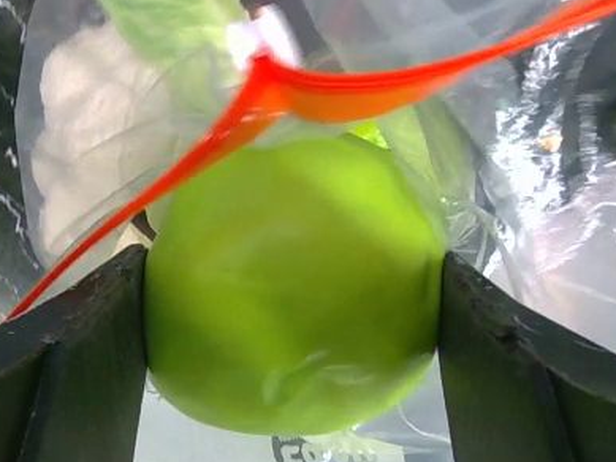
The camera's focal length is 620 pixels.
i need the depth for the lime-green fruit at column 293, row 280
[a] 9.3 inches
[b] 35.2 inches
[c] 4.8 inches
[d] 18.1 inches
c
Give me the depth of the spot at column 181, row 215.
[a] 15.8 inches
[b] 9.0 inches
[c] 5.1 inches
c
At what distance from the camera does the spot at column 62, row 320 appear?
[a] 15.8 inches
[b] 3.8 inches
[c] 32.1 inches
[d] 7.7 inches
b
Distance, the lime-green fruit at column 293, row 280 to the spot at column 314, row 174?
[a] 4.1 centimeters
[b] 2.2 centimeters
b
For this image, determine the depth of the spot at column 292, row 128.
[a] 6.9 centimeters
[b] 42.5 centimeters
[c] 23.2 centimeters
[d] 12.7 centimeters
d
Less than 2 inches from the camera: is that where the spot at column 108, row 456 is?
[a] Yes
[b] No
b
